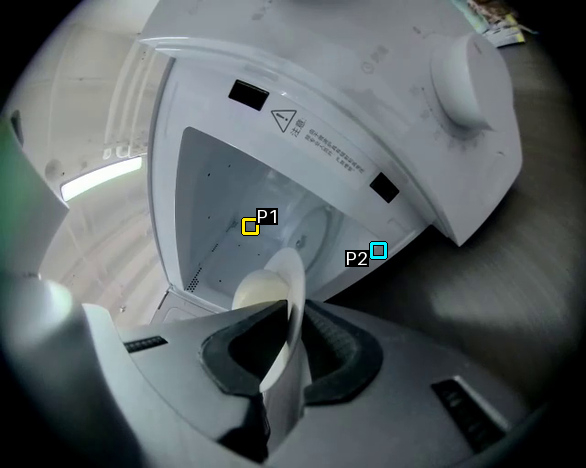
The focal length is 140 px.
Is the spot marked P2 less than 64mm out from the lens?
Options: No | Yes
No
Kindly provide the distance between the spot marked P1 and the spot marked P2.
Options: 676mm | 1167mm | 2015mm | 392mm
392mm
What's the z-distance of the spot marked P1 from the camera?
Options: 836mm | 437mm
437mm
